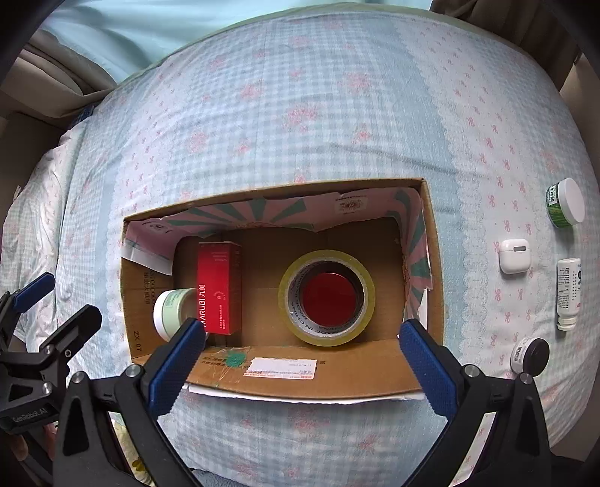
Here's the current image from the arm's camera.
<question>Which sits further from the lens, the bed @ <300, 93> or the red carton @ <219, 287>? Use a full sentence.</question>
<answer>Of the red carton @ <219, 287> and the bed @ <300, 93>, the one sitting further away is the bed.</answer>
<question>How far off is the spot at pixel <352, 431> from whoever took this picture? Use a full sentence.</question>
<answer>The camera sees the spot at pixel <352, 431> at a depth of 226 mm.</answer>
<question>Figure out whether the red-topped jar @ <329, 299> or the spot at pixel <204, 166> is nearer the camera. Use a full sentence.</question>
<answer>Weighing the spot at pixel <204, 166> against the red-topped jar @ <329, 299> for camera distance, the nearer is the red-topped jar @ <329, 299>.</answer>
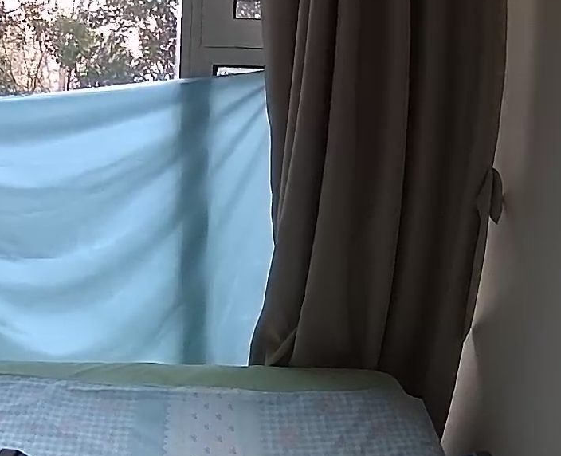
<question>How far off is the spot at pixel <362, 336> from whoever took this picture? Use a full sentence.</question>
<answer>The camera sees the spot at pixel <362, 336> at a depth of 1106 mm.</answer>
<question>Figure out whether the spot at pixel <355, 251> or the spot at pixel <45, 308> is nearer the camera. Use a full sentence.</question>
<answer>Weighing the spot at pixel <45, 308> against the spot at pixel <355, 251> for camera distance, the nearer is the spot at pixel <355, 251>.</answer>
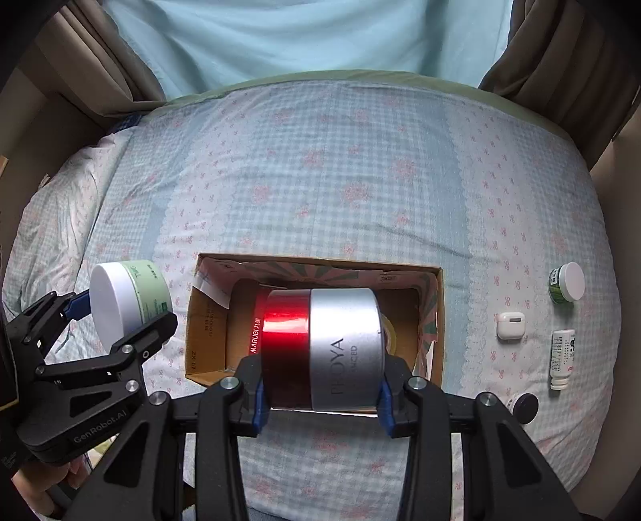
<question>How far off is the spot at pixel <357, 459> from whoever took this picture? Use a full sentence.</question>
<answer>The camera sees the spot at pixel <357, 459> at a depth of 294 mm.</answer>
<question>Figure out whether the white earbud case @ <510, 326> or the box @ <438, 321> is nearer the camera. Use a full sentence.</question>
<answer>Weighing the box @ <438, 321> against the white earbud case @ <510, 326> for camera distance, the nearer is the box.</answer>
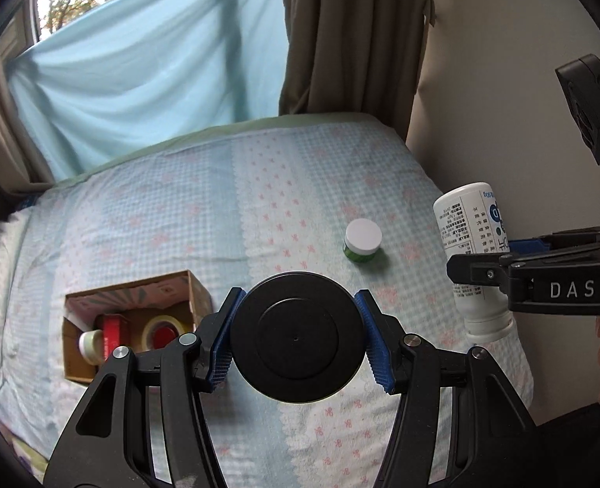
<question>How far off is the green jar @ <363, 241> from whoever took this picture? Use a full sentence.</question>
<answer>The camera sees the green jar @ <363, 241> at a depth of 421 mm.</answer>
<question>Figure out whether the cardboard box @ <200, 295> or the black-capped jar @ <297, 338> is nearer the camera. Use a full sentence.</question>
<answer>Weighing the black-capped jar @ <297, 338> against the cardboard box @ <200, 295> for camera distance, the nearer is the black-capped jar.</answer>
